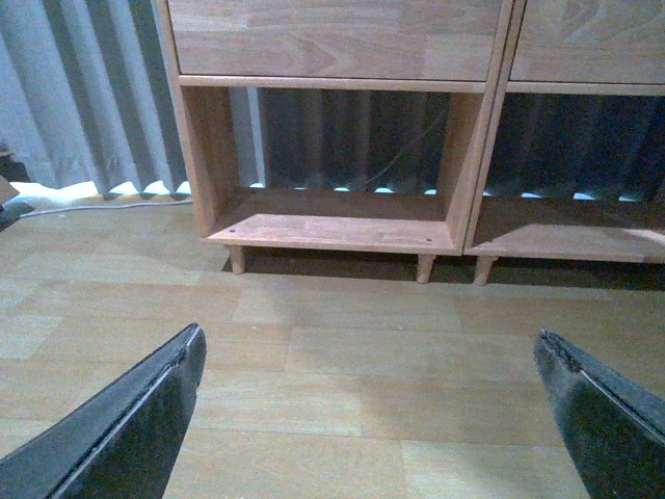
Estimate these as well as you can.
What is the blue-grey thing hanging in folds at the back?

It is a curtain.

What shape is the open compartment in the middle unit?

Rectangular

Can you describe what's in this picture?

Two dark gripper fingers reach in over a pale plank floor, with light wooden furniture on short legs and a hanging fabric backdrop behind.

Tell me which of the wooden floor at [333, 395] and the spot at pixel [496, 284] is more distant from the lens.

spot at pixel [496, 284]

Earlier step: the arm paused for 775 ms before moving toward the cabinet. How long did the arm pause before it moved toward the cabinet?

The arm paused for 775 ms.

